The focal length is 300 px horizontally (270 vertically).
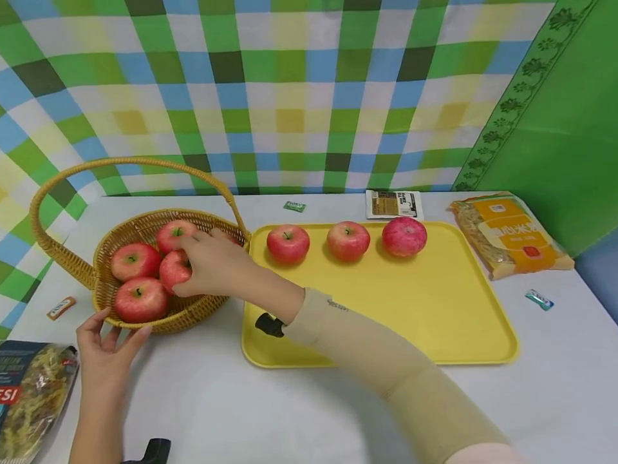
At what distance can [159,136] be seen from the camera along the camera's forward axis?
1.978 feet

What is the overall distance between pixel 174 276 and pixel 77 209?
0.425 metres

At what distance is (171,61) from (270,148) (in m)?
0.238

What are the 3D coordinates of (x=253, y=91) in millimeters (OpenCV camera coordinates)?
(-100, -278, 535)

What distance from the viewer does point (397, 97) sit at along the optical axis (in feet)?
1.785

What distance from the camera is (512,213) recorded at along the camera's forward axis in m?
0.639

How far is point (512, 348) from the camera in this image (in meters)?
0.486

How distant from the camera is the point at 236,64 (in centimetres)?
49.6

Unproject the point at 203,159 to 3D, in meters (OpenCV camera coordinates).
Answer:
(-0.232, -0.176, 0.651)

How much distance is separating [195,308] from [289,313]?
0.168 meters

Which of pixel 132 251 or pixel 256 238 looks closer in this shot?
pixel 132 251

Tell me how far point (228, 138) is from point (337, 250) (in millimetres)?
336

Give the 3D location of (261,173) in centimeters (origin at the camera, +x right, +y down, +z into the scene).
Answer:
(-10.9, -15.1, 69.5)

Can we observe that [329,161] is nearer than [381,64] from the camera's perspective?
No

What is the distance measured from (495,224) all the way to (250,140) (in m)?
0.527

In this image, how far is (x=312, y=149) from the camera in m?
0.636

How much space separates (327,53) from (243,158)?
0.279 m

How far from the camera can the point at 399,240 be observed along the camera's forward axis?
1.798 ft

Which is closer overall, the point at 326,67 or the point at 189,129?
the point at 326,67

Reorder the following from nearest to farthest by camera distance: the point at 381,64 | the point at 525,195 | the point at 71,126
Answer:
the point at 381,64
the point at 71,126
the point at 525,195

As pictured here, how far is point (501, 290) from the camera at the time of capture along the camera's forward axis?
56.8 centimetres

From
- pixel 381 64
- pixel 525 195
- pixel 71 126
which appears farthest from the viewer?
pixel 525 195

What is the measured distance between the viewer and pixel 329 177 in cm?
70.9
